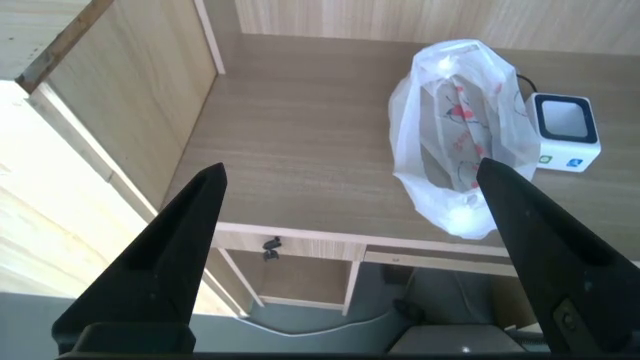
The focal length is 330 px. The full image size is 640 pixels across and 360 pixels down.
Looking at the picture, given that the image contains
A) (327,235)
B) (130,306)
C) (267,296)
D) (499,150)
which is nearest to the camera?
(130,306)

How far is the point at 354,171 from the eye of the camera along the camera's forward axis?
541 mm

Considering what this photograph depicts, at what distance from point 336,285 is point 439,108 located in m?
0.646

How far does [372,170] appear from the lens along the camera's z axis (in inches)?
21.38

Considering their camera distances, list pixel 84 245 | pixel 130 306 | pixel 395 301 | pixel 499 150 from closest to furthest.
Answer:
pixel 130 306 → pixel 499 150 → pixel 84 245 → pixel 395 301

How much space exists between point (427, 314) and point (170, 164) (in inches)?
36.68

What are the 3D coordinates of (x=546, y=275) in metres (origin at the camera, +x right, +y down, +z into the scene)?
(0.062, 0.024, 0.092)

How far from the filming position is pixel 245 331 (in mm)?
1074

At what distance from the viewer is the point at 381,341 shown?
3.438 ft

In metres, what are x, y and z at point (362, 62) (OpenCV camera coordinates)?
(0.086, -0.262, 0.699)

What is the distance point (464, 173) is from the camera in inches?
20.83

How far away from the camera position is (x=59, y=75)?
308 millimetres

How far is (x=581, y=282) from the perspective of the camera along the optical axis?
0.080 m

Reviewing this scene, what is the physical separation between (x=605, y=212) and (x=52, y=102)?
716mm

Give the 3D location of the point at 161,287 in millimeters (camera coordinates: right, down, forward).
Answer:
(-40, 25, 83)

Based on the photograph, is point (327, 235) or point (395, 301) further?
point (395, 301)

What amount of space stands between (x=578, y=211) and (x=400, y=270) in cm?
72.6

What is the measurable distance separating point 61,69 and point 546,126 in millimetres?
632

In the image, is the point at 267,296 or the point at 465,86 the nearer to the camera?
the point at 465,86

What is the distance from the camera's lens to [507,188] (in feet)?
0.361

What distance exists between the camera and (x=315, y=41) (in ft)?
2.415

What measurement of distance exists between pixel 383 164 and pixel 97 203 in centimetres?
42.0
